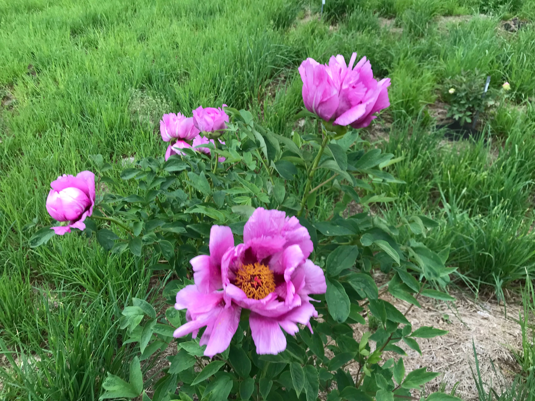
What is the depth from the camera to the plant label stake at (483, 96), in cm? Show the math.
Edge pixels: (489, 75), (472, 128)
Real span parallel to the image plane ≈ 32.7 cm
Span in pixels = √((489 − 472)² + (128 − 75)²) = 56 px
Focal length ≈ 360 px
Distance from the camera = focal length × real span / span in pixels = 360 × 32.7 / 56 = 210.2 cm
